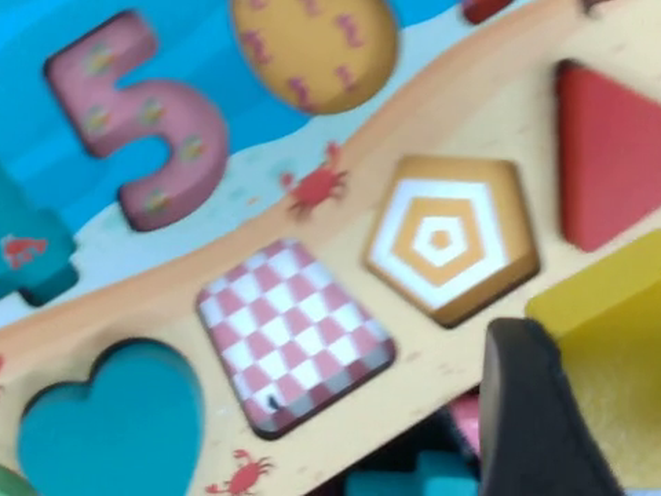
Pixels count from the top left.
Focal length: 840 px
Is the width of the checked square @ [294, 335] above 0.02m? -> yes
Tell me the distance from the camera to the checked square @ [294, 335]. Answer in m. Leave out the unit. -> 0.179
Give the 3D distance separating the red triangle @ [628, 156] and the checked square @ [294, 335]. Answer in m. Leave out the unit. -> 0.080
